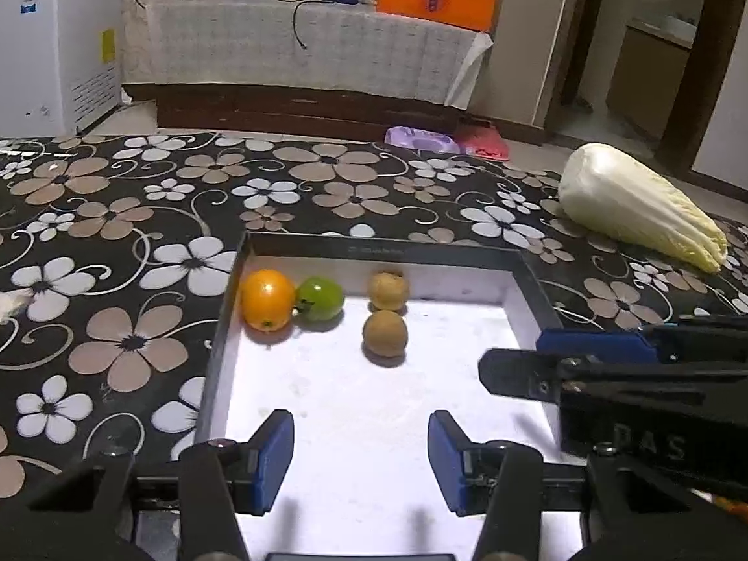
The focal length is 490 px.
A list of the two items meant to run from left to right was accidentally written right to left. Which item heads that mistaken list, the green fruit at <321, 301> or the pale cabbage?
The pale cabbage.

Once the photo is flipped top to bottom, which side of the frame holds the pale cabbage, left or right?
Right.

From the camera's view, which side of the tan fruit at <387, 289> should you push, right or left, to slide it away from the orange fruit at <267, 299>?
Left.

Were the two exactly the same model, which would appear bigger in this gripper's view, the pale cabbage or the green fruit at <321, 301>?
The green fruit.

